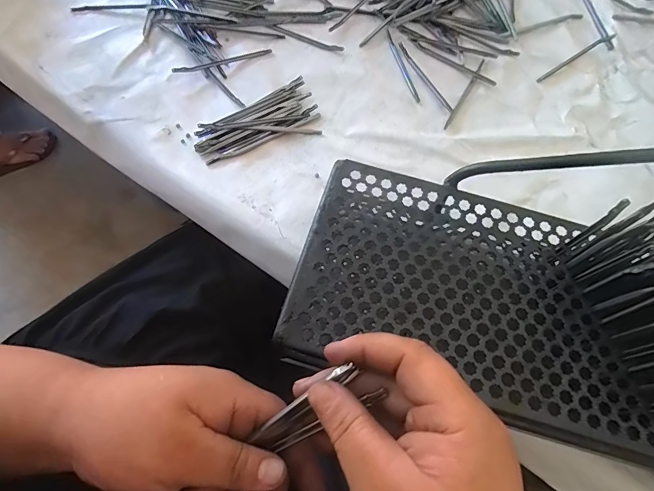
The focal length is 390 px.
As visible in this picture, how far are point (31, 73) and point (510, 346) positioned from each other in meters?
0.587

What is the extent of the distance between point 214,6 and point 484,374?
0.532m

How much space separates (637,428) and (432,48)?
0.430 metres

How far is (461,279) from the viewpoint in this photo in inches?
10.55

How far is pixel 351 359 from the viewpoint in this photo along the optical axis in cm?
19.0

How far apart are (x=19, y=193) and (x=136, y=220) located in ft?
1.015

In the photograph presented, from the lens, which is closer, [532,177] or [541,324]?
[541,324]

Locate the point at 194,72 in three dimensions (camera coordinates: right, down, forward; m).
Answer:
(-0.160, -0.209, 0.471)

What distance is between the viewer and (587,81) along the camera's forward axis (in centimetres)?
46.2

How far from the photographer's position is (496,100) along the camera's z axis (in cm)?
45.2

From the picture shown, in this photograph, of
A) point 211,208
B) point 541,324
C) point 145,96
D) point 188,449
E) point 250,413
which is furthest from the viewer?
point 145,96

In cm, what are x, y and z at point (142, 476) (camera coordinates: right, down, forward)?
(-8.5, 10.6, 17.8)

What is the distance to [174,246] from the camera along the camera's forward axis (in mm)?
491

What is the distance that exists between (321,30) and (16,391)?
48.6cm

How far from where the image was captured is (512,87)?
0.458 meters

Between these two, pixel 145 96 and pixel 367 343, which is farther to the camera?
pixel 145 96

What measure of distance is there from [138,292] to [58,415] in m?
0.270

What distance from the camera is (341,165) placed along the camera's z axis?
0.299m

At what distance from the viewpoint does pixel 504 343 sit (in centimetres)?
25.1

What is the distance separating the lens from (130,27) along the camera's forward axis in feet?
1.646

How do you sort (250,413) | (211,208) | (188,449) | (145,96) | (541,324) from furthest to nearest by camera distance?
(145,96), (211,208), (541,324), (250,413), (188,449)

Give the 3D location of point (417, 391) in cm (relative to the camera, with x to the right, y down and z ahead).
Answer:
(3.9, 6.2, 16.7)

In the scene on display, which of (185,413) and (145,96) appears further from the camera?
(145,96)
